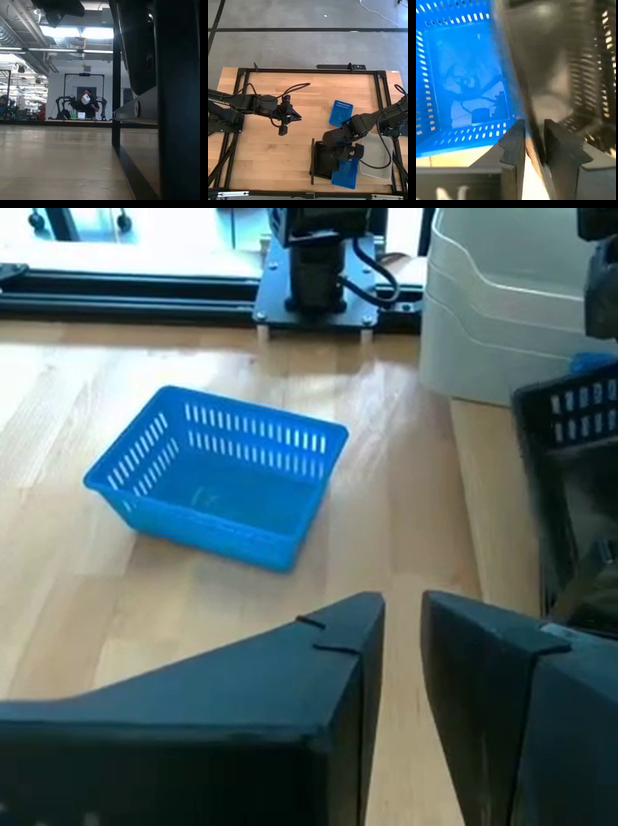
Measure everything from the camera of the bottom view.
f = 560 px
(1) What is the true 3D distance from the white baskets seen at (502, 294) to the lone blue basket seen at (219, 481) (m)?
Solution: 0.263
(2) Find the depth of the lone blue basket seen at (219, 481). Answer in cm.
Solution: 46.6
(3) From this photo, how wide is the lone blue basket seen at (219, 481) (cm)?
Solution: 16.1
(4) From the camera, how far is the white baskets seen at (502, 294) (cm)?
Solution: 39.7
